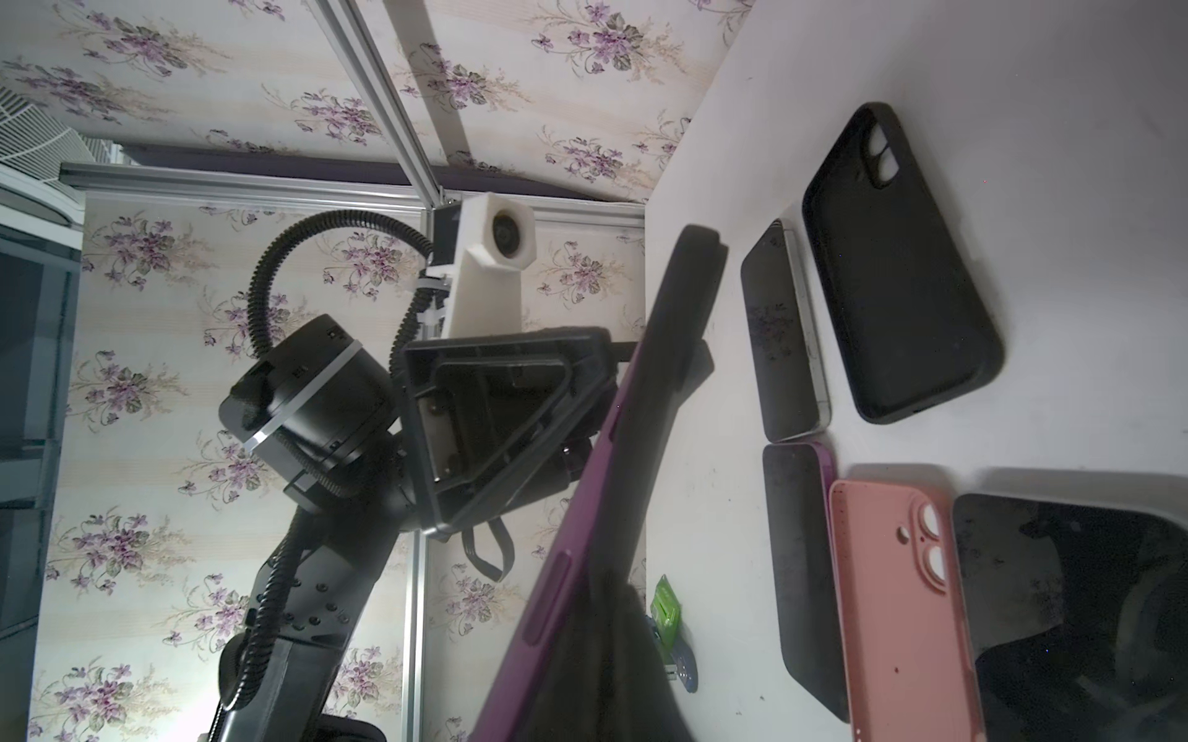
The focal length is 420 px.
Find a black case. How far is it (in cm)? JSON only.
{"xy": [917, 338], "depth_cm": 19.6}
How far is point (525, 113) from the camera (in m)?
0.61
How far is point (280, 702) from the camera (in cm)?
27.9
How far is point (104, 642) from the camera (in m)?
0.64
